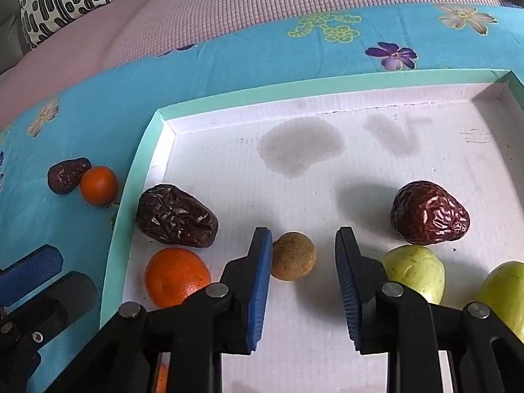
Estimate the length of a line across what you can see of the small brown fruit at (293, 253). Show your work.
Real span: about 2.6 cm
Edges: (292, 281), (295, 231)
Apparent span = sqrt((295 - 292)^2 + (281 - 231)^2) = 50 px
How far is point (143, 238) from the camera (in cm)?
17.7
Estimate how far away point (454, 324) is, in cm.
6.6
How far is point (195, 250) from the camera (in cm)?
17.1
